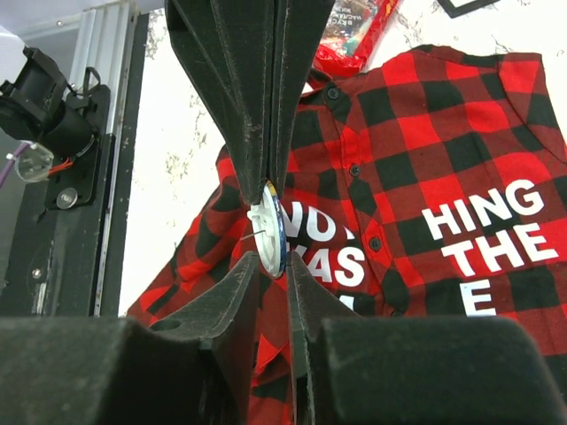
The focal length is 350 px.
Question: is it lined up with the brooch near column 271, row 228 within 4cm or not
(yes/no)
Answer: yes

